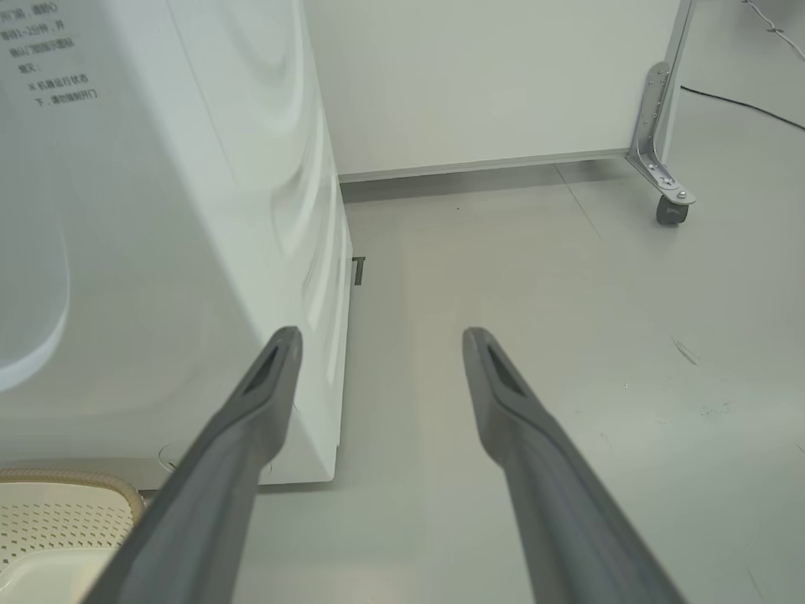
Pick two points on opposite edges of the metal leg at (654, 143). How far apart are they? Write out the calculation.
Real span ~ 23.2 cm
Opposite edges: (645, 88), (669, 223)
Apparent span = sqrt((669 - 645)**2 + (223 - 88)**2) = 137 px
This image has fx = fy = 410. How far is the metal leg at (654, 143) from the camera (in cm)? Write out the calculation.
Distance from the camera = focal length * real span / apparent span = 410 * 23.2 / 137 = 69.4 cm
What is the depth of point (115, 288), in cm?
24.4
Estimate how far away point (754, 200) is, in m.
0.712
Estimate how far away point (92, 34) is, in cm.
15.6
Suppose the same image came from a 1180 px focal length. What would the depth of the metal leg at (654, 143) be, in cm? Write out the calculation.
Distance from the camera = focal length * real span / apparent span = 1180 * 23.2 / 137 = 199.8 cm
